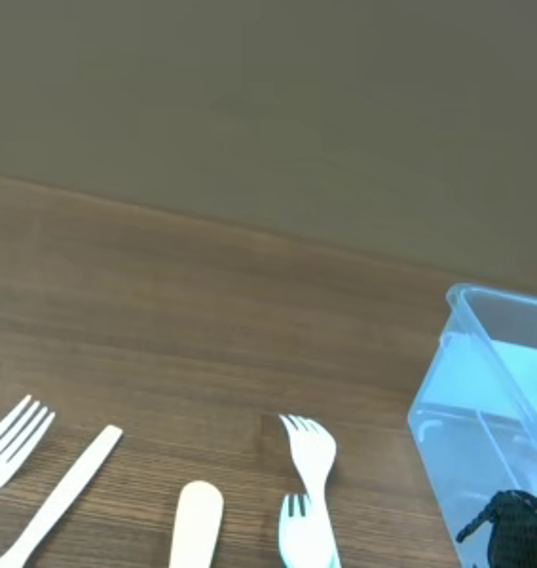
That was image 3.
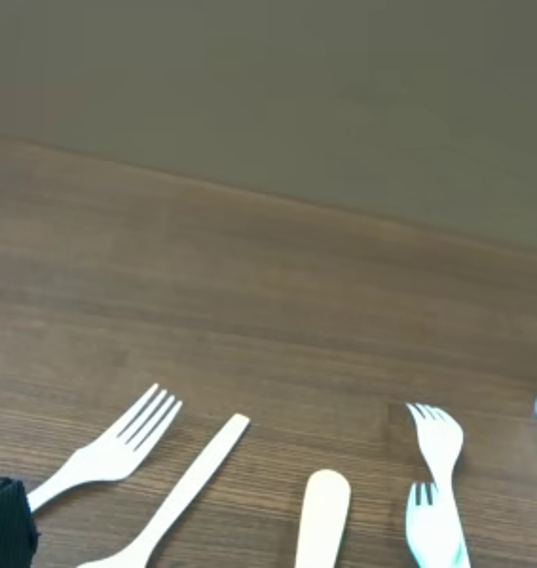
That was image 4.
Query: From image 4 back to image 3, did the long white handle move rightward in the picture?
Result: No.
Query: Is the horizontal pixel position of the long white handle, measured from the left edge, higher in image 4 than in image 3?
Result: Yes.
